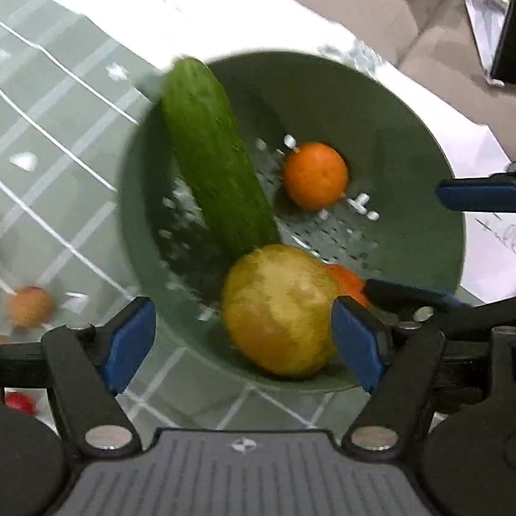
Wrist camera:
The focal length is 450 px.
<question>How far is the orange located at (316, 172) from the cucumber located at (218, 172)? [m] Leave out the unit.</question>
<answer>0.083</answer>
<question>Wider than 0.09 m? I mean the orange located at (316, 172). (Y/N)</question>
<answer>N.</answer>
